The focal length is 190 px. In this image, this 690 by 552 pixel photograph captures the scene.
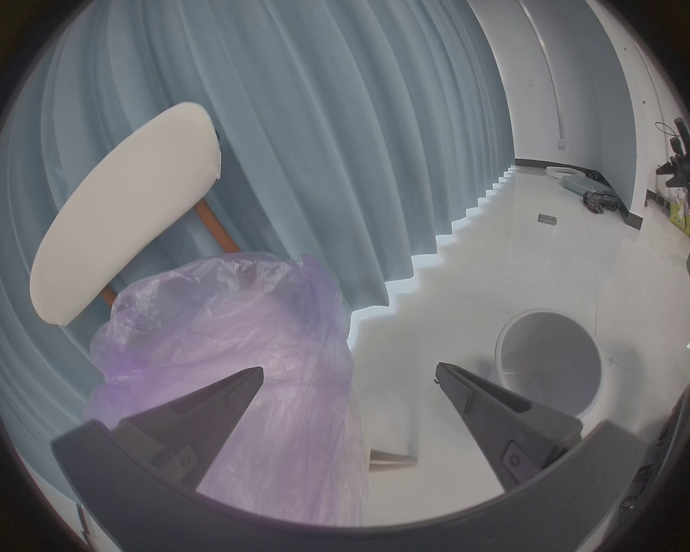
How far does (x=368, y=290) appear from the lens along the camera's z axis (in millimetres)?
660

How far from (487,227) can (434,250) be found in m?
0.407

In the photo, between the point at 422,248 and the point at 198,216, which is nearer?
the point at 198,216

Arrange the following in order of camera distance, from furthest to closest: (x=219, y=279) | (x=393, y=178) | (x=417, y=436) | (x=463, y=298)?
(x=463, y=298)
(x=393, y=178)
(x=417, y=436)
(x=219, y=279)

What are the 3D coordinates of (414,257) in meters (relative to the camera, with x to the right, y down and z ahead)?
(0.350, -0.093, 0.900)

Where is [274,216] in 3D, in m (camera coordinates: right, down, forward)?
(-0.146, -0.124, 0.361)

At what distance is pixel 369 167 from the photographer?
509 mm

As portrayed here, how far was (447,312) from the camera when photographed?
608 mm

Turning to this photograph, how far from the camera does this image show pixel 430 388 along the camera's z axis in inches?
17.53

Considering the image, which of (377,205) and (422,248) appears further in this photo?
(422,248)

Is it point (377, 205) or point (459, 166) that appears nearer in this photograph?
point (377, 205)

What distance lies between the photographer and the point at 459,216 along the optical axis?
0.947 metres

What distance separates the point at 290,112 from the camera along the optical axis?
0.332 meters

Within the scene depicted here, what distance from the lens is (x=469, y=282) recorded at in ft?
2.174

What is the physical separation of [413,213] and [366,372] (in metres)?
0.631

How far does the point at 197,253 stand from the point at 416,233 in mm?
784

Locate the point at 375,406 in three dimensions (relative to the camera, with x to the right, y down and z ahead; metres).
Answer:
(0.088, 0.372, 0.460)

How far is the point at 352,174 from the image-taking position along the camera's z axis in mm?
525

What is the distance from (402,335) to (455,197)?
78.4 centimetres

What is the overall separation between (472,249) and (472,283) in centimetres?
22.9

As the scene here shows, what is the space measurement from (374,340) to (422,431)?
1.089 ft

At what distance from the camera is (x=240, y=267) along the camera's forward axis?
0.198 metres

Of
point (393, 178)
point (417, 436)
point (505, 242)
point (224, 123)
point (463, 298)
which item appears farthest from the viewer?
point (505, 242)
